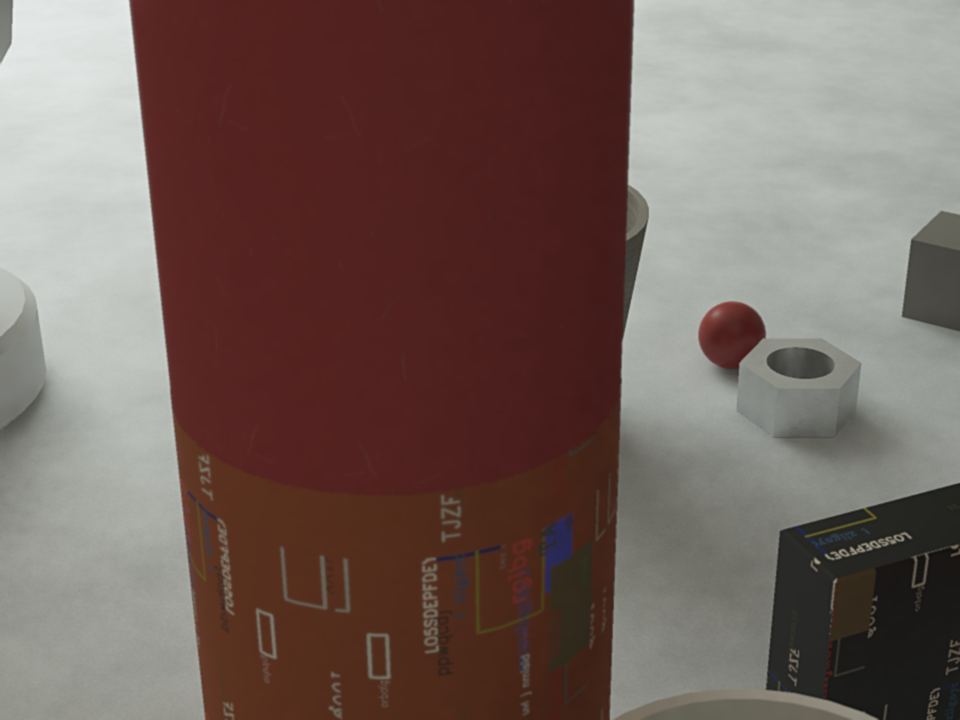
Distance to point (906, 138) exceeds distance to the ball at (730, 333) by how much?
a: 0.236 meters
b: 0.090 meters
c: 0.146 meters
a
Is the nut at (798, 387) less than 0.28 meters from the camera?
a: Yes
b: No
b
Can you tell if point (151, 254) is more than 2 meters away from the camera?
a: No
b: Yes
a
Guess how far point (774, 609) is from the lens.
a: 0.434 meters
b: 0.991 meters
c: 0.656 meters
a
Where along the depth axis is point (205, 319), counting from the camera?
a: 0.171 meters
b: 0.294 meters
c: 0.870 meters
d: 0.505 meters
b
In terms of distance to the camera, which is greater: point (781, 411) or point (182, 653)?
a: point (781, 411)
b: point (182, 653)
a
